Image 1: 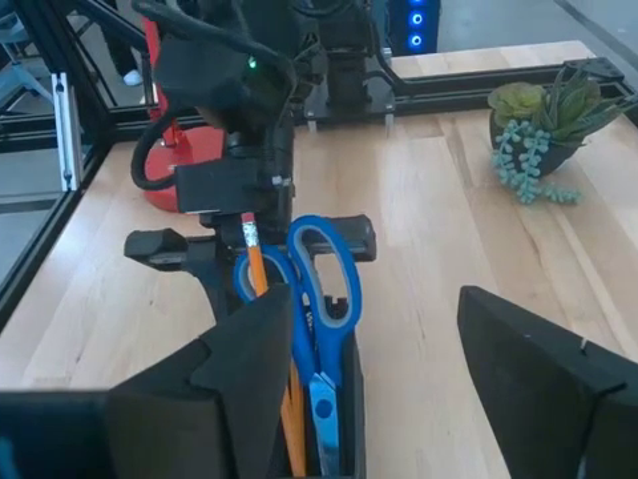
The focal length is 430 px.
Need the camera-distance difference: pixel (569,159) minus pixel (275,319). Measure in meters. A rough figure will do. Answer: approximately 0.40 meters
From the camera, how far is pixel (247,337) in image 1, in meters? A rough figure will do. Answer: approximately 0.07 meters
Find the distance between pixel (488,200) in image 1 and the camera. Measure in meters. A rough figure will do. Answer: approximately 0.46 meters
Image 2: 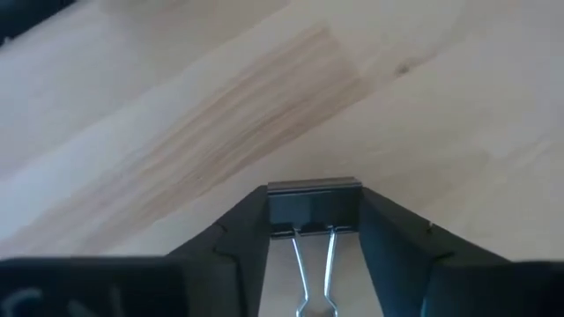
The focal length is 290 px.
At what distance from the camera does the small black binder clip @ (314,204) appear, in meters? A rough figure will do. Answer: approximately 0.10 meters
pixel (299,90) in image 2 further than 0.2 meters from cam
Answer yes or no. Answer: no
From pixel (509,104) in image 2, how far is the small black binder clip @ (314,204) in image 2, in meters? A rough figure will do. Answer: approximately 0.08 meters
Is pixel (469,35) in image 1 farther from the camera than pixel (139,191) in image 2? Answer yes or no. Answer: yes
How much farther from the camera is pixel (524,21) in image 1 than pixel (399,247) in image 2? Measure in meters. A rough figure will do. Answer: 2.44 meters
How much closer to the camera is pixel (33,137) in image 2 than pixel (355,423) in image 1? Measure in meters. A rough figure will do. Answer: 0.14 meters
